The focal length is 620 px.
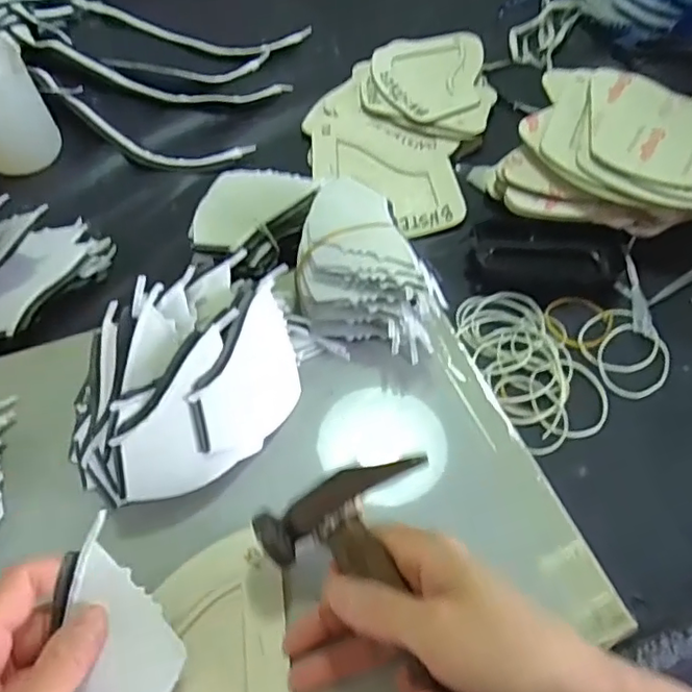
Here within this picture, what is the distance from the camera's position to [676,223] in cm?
48.2

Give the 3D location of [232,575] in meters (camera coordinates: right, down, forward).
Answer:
(-0.060, 0.122, 0.332)

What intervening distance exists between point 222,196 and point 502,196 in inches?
8.60

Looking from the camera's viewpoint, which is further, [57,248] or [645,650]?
[57,248]

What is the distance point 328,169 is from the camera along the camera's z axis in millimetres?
519

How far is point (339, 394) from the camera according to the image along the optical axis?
0.396 m

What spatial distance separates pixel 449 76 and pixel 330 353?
31.6 cm

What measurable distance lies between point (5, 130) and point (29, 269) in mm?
134

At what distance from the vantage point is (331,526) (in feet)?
0.988

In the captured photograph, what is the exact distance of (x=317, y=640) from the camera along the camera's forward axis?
0.303m

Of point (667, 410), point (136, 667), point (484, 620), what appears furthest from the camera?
point (667, 410)

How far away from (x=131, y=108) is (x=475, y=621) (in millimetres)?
515

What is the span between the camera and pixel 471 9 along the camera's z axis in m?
0.672

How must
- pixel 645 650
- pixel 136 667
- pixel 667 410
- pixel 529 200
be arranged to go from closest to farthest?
pixel 136 667 < pixel 645 650 < pixel 667 410 < pixel 529 200

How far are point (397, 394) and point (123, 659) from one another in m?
0.208

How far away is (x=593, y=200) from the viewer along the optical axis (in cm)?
47.5

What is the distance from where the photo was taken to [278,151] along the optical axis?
1.765ft

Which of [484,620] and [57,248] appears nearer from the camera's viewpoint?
[484,620]

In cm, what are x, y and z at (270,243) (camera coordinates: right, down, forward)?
(-5.4, -7.4, 45.0)

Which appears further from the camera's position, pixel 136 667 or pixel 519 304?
pixel 519 304

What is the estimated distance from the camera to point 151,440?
0.334 meters

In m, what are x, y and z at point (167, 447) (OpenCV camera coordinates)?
(-0.096, 0.055, 0.335)

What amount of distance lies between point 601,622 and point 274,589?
0.555 feet
